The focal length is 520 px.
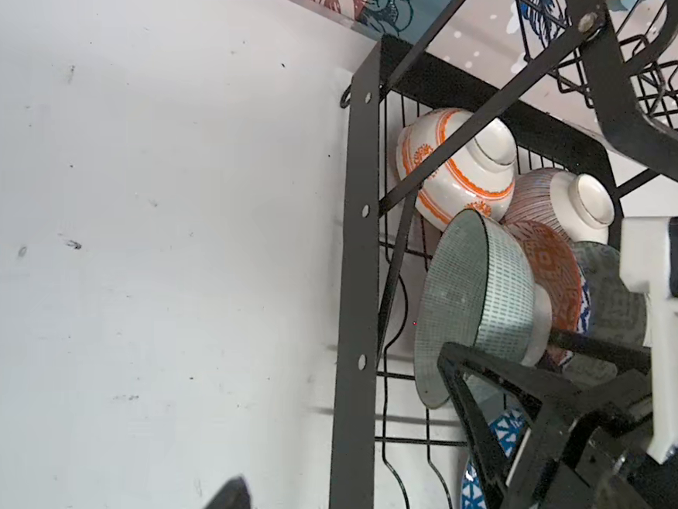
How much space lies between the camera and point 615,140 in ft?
0.609

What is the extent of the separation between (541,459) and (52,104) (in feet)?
1.103

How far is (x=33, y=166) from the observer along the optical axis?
0.332 m

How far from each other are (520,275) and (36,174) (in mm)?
281

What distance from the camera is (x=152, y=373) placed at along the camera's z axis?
1.048ft

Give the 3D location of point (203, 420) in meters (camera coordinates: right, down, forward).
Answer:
(-0.073, 0.086, 0.322)

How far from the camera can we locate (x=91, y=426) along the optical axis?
0.299 meters

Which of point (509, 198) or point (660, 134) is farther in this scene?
point (509, 198)

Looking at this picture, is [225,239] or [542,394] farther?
[225,239]

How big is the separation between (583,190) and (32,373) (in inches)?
15.99

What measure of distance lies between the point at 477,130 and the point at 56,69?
0.273 meters

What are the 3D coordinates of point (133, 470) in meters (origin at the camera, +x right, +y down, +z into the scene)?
(-0.102, 0.102, 0.300)

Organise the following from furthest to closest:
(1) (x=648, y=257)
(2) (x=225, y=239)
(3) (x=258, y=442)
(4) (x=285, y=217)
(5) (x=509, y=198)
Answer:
(5) (x=509, y=198), (4) (x=285, y=217), (2) (x=225, y=239), (3) (x=258, y=442), (1) (x=648, y=257)

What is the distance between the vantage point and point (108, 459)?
29.8cm

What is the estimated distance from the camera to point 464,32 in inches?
21.65

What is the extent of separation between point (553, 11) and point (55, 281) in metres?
0.513

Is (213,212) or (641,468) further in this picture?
(213,212)

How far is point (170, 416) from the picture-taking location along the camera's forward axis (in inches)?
12.45

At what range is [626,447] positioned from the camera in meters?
0.192

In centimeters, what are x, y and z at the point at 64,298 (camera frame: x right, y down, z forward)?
(-14.5, 2.0, 31.4)

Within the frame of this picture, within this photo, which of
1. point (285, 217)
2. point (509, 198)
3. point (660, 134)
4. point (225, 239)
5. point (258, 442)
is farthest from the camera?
point (509, 198)

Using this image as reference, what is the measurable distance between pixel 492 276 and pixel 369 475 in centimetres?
11.3

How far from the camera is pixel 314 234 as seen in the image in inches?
15.67
